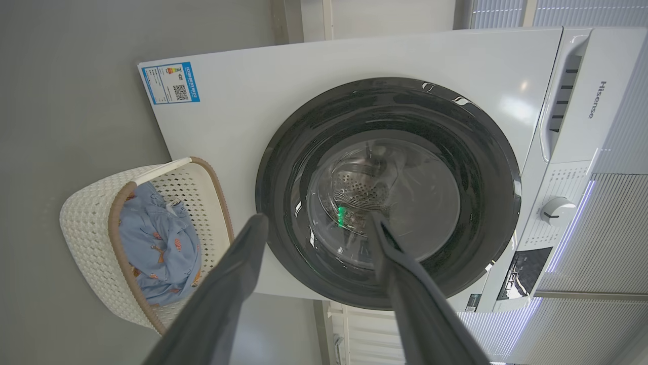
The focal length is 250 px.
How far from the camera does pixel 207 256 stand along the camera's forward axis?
54.7cm

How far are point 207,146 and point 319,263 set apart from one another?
332 millimetres

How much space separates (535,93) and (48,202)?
71.4 cm

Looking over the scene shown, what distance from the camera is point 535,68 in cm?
34.1

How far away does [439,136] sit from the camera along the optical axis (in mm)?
390

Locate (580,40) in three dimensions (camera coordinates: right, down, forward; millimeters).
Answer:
(349, -190, 318)

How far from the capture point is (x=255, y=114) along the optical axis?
43.4cm

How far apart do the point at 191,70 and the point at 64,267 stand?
35.7 cm

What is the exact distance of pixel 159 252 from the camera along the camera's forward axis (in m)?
0.421

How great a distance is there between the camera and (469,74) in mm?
354

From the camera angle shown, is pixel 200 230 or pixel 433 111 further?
pixel 200 230

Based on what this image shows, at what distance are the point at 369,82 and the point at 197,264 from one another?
17.47 inches

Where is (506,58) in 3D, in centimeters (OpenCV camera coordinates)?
(25.4, -17.0, 33.9)

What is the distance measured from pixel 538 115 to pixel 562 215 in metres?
0.198

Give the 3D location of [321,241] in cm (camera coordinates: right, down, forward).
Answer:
(-0.6, 13.4, 54.7)

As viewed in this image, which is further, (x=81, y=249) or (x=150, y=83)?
(x=150, y=83)

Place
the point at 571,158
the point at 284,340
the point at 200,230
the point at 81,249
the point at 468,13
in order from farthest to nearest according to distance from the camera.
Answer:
the point at 284,340 > the point at 468,13 > the point at 200,230 > the point at 571,158 > the point at 81,249

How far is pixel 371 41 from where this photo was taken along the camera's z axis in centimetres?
35.5

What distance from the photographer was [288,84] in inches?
15.71

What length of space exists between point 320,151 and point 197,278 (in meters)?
0.345

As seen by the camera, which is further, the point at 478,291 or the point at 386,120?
the point at 478,291

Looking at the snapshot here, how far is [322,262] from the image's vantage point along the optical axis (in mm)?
539

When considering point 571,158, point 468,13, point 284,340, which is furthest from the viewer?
point 284,340
